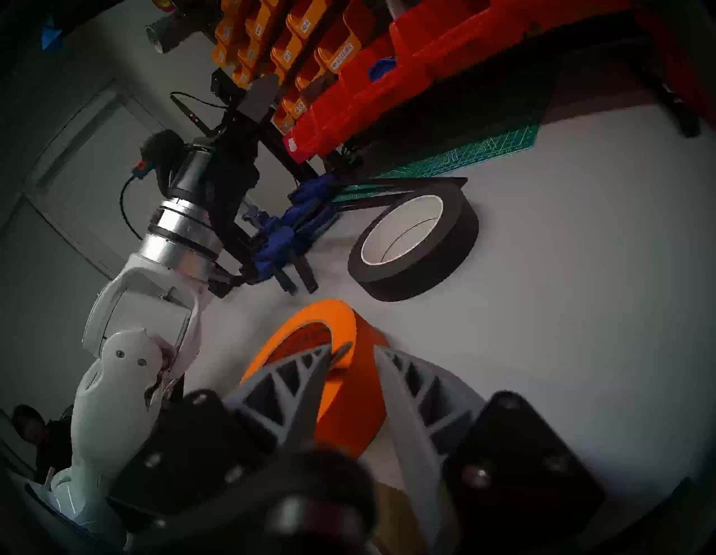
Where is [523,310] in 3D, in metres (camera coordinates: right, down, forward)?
(0.085, 0.018, 0.129)

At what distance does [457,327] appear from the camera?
0.151 m

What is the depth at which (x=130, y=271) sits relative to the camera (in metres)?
0.227

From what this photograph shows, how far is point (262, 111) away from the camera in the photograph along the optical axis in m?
0.250

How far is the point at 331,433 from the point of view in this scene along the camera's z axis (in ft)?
0.408

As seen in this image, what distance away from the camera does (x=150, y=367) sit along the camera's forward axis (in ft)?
0.689

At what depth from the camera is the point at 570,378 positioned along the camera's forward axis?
9.5 centimetres

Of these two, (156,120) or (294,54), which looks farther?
(156,120)

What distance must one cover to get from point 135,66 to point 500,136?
2.354 meters

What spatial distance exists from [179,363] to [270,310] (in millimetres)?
151

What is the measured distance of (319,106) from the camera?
391 millimetres

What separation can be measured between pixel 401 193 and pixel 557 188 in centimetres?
18.2

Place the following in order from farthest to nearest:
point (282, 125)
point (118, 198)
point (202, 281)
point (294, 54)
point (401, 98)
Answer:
1. point (118, 198)
2. point (282, 125)
3. point (294, 54)
4. point (401, 98)
5. point (202, 281)

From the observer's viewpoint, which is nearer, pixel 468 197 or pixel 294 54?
pixel 468 197

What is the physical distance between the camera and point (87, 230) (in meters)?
1.652

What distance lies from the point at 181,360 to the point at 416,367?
24.4 cm

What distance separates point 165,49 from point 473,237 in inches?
32.17

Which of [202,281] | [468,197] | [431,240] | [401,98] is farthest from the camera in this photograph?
[401,98]

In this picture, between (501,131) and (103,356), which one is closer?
(103,356)

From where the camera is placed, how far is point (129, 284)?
22.8cm

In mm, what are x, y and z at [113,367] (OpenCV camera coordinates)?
(-199, 77, 193)

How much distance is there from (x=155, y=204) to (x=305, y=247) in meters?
2.061

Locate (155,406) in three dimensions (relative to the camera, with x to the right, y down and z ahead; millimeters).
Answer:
(-176, 116, 213)
